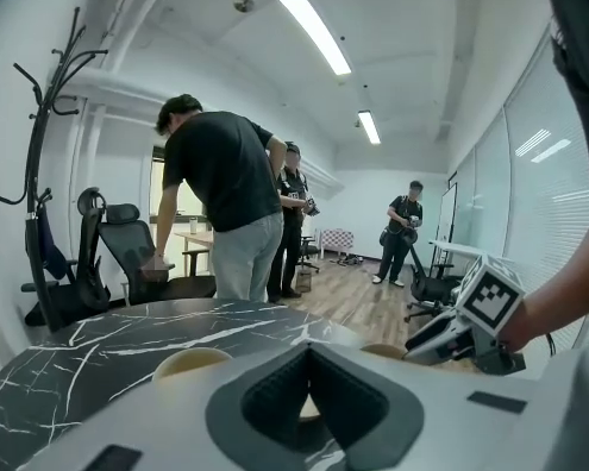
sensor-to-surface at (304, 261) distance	3.43 m
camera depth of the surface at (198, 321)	0.38 m
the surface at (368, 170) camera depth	4.44 m
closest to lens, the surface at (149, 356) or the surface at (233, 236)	The surface at (149, 356)
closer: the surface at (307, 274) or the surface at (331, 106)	The surface at (307, 274)
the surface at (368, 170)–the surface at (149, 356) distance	5.14 m
